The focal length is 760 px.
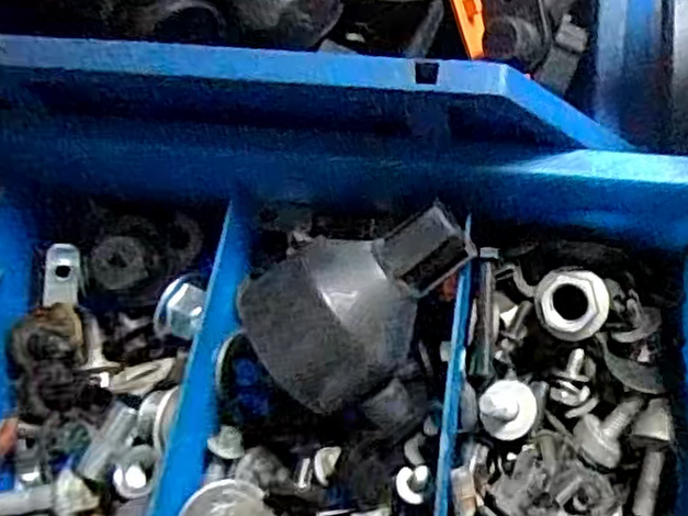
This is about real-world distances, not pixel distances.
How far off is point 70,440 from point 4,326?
4.6 cm

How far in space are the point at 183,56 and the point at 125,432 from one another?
0.422 ft

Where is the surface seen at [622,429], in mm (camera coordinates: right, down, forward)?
(98, 60, 258)

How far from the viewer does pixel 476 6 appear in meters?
0.292

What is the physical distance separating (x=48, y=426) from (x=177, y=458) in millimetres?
52

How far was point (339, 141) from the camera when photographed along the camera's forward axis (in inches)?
9.97

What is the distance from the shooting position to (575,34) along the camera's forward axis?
285 mm

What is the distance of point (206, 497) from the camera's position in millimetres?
262

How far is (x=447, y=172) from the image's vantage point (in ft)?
0.795

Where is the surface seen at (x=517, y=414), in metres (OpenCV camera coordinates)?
(0.059, 0.052, 0.253)

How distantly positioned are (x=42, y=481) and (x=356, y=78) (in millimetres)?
182

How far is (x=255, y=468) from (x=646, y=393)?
133 millimetres

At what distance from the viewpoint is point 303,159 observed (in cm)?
25.6

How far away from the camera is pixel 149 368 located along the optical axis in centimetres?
29.9

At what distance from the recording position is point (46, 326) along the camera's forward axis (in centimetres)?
30.6

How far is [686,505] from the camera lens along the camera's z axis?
0.241 metres

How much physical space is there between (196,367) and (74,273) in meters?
0.067

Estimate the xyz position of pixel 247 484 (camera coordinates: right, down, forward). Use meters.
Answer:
(-0.028, 0.072, 0.267)
